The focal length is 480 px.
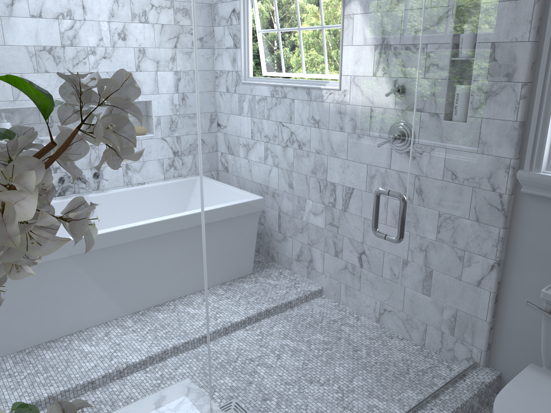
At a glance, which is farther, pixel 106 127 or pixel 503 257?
pixel 503 257

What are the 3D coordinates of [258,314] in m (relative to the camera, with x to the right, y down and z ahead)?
(-0.13, 0.82, 3.65)

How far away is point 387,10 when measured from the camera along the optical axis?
459 cm

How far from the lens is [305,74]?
4893 millimetres

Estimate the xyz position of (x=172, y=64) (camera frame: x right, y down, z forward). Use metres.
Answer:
(-1.12, -1.55, 5.19)

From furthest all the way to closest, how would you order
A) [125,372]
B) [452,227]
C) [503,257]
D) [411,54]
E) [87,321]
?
1. [411,54]
2. [452,227]
3. [87,321]
4. [125,372]
5. [503,257]

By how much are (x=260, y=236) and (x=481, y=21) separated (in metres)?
2.92

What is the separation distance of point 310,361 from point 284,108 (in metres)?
2.51

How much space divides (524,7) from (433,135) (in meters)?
1.68

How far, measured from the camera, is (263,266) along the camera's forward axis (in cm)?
432

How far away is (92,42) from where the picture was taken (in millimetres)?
4961

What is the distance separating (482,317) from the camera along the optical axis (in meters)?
4.24

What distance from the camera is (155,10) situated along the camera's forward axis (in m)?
5.22

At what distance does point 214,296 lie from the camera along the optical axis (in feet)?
12.8

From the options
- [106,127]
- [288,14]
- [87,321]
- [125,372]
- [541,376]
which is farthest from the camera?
[288,14]

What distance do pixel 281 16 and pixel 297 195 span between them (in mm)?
2047

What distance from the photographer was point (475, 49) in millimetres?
4460

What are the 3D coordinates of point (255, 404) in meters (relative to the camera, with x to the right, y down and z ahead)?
(-0.12, 1.21, 2.93)

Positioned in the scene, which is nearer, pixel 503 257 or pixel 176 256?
pixel 503 257

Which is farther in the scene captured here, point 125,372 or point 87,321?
point 87,321

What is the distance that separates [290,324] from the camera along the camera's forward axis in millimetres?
3608

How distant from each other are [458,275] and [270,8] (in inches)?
132

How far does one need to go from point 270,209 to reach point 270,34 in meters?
1.98
